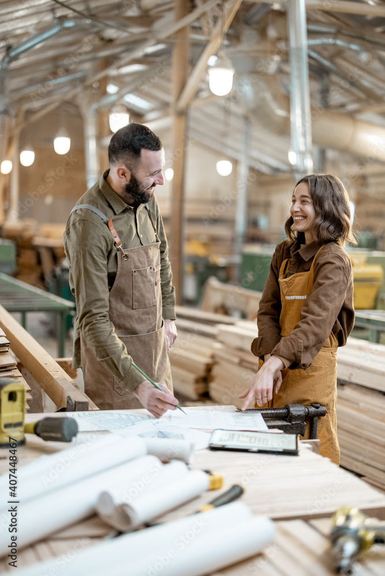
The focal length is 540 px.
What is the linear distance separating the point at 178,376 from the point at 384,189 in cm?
1093

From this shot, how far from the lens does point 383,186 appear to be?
14.4 m

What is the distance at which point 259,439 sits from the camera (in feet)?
5.75

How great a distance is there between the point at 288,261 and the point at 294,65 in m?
3.97

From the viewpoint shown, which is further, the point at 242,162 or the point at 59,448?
the point at 242,162

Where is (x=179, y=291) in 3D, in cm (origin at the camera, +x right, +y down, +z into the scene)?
(-20, 6, 814)

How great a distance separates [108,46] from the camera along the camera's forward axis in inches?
411

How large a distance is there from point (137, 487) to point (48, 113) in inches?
782

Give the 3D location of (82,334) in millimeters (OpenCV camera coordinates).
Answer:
(-500, 213, 2453)

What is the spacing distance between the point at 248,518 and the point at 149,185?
155 cm

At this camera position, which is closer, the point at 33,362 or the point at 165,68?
the point at 33,362

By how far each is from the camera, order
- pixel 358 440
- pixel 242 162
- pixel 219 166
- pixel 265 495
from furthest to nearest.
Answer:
pixel 242 162
pixel 219 166
pixel 358 440
pixel 265 495

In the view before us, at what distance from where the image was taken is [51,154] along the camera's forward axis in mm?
19516

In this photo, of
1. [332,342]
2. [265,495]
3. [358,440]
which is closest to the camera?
[265,495]

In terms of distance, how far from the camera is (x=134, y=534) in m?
1.12

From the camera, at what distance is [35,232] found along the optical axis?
1245cm

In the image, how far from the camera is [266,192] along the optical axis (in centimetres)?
1980

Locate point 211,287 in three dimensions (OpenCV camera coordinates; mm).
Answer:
(258, -4, 7316)

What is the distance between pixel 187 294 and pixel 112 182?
10.5 metres

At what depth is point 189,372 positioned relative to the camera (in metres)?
5.33

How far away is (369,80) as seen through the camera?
415 inches

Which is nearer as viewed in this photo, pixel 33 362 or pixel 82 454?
pixel 82 454

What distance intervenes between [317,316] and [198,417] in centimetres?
66
